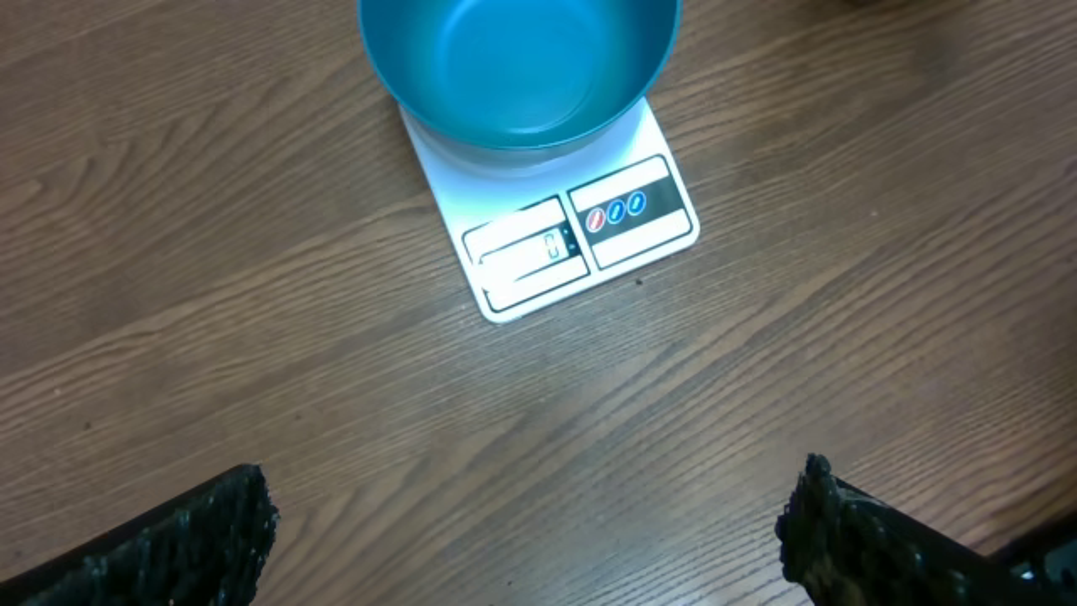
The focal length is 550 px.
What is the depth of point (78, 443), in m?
0.351
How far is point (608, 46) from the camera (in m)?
0.339
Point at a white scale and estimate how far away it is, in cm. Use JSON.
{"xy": [562, 219], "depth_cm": 35.0}
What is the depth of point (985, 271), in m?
0.366
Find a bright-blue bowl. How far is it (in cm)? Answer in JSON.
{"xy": [517, 73], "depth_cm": 34.2}
